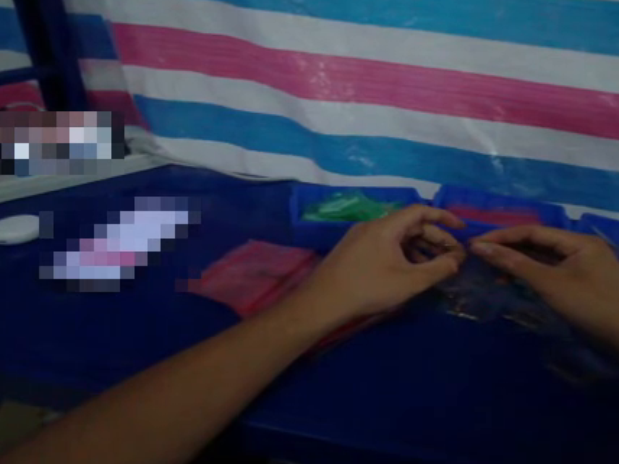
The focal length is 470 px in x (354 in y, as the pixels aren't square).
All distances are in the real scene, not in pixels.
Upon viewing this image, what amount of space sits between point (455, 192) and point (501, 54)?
22.8cm

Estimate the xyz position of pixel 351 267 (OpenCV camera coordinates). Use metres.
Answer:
(0.032, 0.033, 0.352)

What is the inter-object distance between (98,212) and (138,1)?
0.373 meters

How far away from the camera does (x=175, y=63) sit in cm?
62.4

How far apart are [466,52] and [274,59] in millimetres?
232

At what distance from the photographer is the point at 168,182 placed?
0.750m

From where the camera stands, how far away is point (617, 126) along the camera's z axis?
0.520m

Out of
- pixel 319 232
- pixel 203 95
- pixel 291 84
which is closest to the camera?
pixel 319 232

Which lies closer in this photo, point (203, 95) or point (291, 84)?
point (291, 84)

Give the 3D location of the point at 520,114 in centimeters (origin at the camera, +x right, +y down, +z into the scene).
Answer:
(26.4, -19.1, 54.0)

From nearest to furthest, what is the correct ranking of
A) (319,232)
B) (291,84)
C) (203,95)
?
1. (319,232)
2. (291,84)
3. (203,95)

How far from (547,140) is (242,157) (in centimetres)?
42.5

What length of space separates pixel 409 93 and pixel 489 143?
0.443ft

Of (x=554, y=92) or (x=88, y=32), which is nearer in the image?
(x=554, y=92)

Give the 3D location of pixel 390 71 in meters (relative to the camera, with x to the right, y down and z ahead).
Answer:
(0.098, -0.258, 0.536)

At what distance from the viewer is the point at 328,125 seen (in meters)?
0.592

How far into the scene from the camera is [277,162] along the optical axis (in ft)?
2.242

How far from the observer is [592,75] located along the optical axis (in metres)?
0.488

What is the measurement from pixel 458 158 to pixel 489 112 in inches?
3.48

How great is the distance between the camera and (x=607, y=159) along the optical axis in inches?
21.56

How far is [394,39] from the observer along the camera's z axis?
513mm

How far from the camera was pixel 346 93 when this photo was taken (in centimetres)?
56.3
